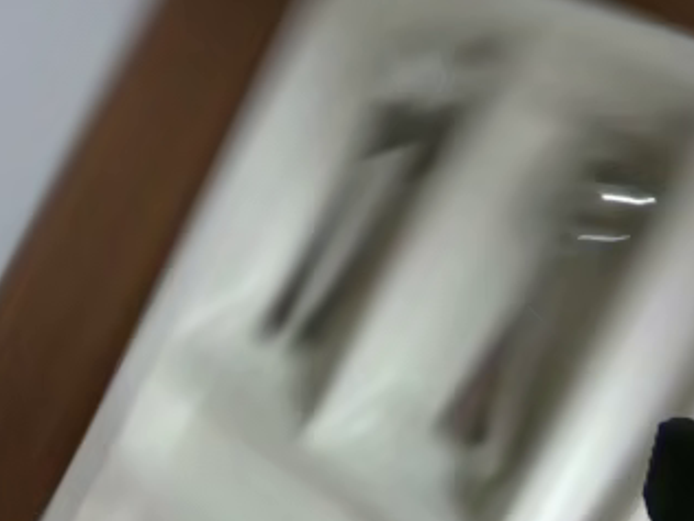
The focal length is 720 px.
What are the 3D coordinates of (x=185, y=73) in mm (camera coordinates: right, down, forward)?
(-112, -129, 481)

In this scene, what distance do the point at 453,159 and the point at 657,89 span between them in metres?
0.11

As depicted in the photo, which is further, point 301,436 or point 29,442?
point 29,442

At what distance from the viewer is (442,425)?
0.39 meters

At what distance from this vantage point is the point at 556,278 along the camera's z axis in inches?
14.89

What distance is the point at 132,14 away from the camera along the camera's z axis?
0.50m

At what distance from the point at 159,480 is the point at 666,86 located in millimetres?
367

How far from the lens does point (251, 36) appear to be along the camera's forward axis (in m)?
0.47

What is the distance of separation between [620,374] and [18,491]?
1.310ft

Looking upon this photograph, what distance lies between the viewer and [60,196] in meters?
0.51

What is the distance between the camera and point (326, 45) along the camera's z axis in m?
0.39

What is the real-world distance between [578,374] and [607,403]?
0.02 meters

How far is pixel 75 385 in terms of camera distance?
486 millimetres

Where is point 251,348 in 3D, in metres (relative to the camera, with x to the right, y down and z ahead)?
(-0.058, 0.052, 0.434)

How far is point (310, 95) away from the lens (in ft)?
1.29

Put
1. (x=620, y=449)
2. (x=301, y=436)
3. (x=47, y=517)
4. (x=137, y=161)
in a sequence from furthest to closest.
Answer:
1. (x=137, y=161)
2. (x=47, y=517)
3. (x=301, y=436)
4. (x=620, y=449)

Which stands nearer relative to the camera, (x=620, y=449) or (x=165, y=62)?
(x=620, y=449)

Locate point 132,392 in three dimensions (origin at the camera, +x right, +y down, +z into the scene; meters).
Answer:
(-0.123, 0.075, 0.410)

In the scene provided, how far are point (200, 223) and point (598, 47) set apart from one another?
231 mm

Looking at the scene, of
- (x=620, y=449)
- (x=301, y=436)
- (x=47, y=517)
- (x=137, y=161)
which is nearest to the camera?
(x=620, y=449)

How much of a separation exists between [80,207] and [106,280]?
0.194 ft

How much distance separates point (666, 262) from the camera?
36.1 cm

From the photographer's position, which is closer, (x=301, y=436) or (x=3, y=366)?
(x=301, y=436)
